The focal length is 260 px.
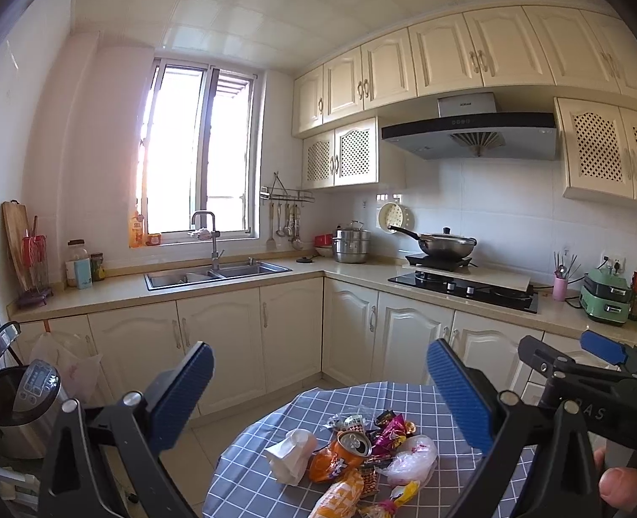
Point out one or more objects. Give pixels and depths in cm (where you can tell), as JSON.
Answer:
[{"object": "grey checked cloth", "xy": [276, 499]}, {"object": "crumpled white paper bag", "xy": [291, 454], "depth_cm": 29.3}, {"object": "crushed orange can", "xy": [341, 454], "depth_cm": 28.1}, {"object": "sink", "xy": [215, 275]}, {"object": "steel bin", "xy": [19, 409]}, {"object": "clear plastic bag", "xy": [412, 456]}]

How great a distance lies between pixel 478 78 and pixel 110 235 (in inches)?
84.94

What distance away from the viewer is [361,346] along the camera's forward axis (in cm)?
137.8

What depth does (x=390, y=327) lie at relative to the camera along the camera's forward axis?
1.218 meters

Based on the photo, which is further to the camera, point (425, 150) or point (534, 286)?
point (425, 150)

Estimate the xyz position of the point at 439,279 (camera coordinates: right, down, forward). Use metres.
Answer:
(0.616, 0.101, 1.227)

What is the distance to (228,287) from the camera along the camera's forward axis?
45.87 inches

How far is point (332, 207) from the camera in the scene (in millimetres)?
2236

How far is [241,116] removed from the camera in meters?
1.770

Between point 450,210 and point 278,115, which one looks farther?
point 278,115

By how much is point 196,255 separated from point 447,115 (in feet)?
5.506

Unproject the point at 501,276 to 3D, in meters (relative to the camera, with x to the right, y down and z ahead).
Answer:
(0.909, 0.076, 1.063)

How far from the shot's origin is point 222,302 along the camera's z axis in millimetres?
1149

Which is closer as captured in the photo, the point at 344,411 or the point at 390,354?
the point at 344,411

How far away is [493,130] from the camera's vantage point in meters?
0.817

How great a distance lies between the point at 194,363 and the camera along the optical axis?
0.296 feet

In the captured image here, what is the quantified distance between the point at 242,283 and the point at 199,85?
5.097 ft

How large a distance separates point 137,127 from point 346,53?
4.867ft
